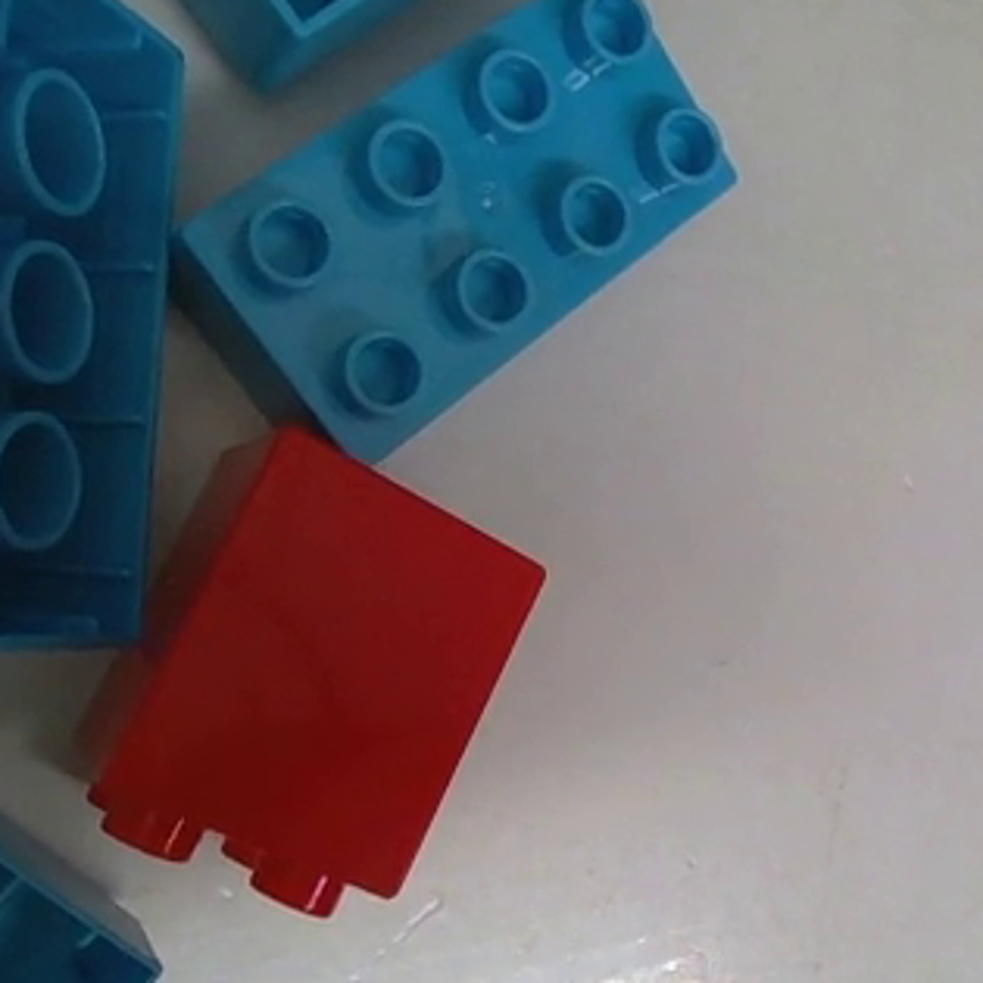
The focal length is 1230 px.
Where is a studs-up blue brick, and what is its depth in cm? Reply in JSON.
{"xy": [466, 204], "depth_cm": 13.9}
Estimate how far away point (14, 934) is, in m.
0.12
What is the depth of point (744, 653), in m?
0.18
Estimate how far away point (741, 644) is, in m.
0.18
